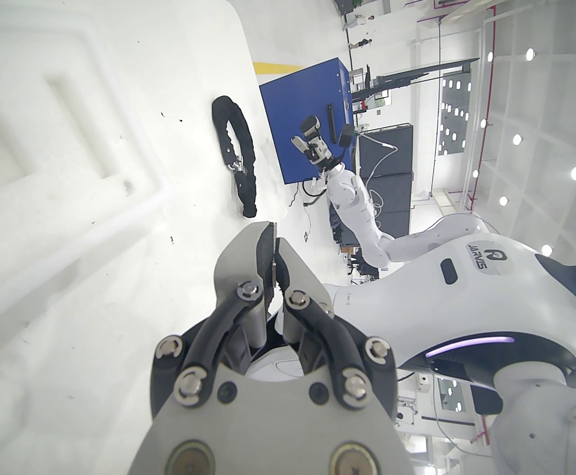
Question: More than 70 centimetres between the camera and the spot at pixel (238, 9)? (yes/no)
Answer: yes

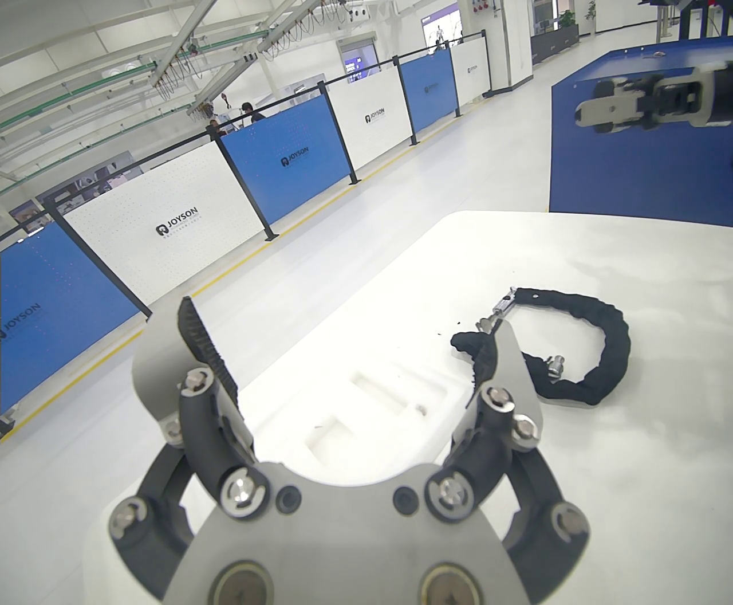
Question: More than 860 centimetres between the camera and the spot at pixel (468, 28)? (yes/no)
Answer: no

